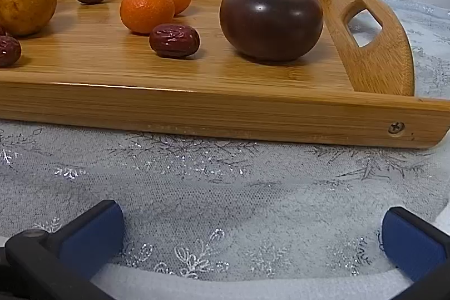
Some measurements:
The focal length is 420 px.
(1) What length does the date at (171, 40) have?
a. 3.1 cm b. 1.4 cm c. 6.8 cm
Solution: a
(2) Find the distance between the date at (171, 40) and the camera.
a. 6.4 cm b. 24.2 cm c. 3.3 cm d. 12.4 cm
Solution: b
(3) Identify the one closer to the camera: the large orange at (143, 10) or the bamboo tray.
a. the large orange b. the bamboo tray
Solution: b
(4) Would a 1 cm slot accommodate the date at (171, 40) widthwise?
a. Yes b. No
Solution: b
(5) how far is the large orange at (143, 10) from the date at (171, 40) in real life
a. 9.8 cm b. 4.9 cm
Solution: b
